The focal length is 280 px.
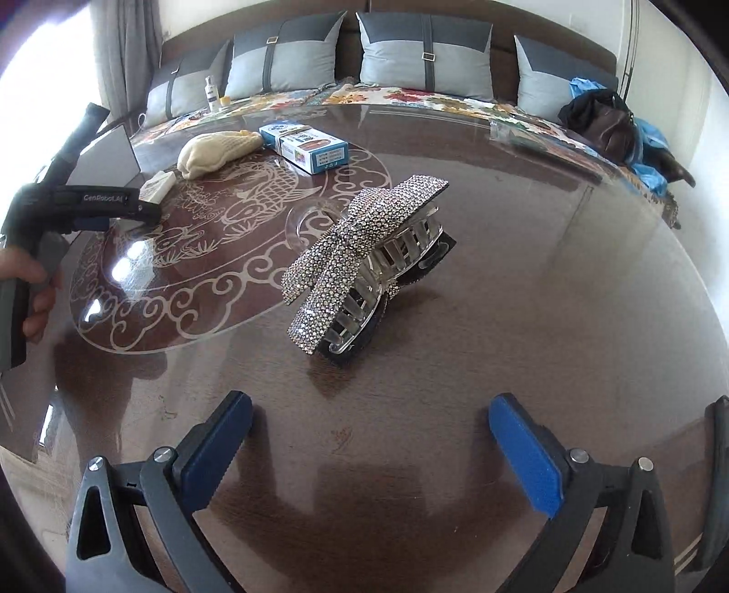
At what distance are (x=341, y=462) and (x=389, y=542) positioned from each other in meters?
0.04

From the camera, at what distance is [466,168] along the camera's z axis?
9.69 inches

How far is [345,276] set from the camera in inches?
4.03

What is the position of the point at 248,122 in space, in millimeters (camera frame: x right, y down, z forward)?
(-212, -336, 379)

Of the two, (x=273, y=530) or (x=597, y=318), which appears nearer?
(x=273, y=530)

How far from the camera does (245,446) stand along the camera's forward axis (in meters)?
0.10

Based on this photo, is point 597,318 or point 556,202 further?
point 556,202

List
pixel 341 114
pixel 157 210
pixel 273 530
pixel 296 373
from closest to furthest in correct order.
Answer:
pixel 273 530 < pixel 296 373 < pixel 157 210 < pixel 341 114

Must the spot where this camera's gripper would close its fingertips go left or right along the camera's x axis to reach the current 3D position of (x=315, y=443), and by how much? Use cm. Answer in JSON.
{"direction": "left", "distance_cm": 2.3}

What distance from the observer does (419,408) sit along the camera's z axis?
0.371 feet

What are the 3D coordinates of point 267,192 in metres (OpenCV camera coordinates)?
(-0.087, -0.104, 0.215)

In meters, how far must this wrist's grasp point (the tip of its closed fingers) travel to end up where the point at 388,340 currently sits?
0.03

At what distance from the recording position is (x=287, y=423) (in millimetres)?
109

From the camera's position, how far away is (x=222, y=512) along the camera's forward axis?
0.08m

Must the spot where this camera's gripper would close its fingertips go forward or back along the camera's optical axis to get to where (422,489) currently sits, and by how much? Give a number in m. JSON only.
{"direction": "back", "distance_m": 0.036}

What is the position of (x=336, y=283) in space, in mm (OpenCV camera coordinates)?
(-12, -11, 102)

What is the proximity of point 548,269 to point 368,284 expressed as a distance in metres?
0.13

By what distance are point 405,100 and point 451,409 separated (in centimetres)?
93.3

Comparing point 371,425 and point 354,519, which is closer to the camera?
point 354,519

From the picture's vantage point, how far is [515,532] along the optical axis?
0.08m

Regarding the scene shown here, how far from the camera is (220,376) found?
0.12 metres

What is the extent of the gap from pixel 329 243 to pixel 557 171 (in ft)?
1.15

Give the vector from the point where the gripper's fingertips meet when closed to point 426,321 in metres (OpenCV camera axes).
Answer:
(0.028, -0.032, 0.010)

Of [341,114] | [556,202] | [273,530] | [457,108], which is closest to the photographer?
[273,530]

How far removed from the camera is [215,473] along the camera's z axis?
7.2cm

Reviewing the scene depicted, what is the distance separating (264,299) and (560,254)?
207mm

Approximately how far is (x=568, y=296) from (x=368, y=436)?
15.0 centimetres
